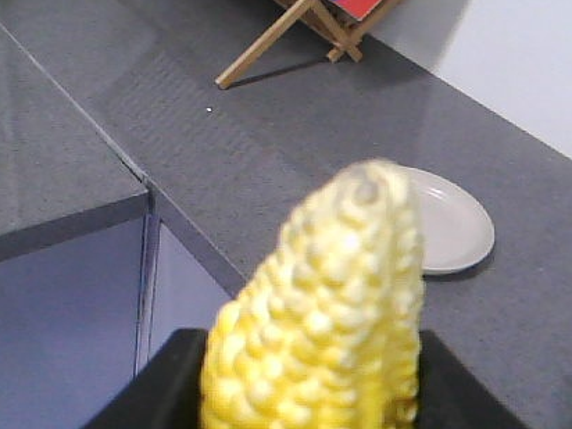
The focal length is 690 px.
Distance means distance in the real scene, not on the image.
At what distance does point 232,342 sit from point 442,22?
116.4cm

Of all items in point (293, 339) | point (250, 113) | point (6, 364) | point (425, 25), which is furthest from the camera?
point (425, 25)

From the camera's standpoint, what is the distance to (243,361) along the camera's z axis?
10.0 centimetres

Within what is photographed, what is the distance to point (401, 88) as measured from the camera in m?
1.15

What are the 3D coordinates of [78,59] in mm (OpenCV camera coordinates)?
(-310, -233, 1045)

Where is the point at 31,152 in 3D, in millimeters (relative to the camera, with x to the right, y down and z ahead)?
(-310, -76, 854)

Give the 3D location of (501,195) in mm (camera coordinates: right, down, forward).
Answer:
(300, -27, 947)

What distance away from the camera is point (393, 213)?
3.94 inches

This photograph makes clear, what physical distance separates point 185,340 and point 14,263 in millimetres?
728

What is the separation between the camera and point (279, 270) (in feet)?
0.33

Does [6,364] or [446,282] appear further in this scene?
[6,364]

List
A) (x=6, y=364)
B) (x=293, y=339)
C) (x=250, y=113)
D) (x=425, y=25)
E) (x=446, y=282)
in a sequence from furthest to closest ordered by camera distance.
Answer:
(x=425, y=25) → (x=250, y=113) → (x=6, y=364) → (x=446, y=282) → (x=293, y=339)

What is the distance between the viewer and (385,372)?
98mm

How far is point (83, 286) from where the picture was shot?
89.4cm

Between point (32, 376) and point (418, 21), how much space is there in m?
0.85

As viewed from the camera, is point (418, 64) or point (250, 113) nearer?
point (250, 113)

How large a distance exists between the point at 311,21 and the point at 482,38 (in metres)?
0.28

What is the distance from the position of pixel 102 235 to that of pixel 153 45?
400 mm

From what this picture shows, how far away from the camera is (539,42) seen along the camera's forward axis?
1.05 m

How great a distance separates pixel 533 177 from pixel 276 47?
0.48 m

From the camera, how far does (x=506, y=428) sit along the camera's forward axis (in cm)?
9.0

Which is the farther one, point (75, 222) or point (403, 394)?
point (75, 222)

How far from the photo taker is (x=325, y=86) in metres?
1.11
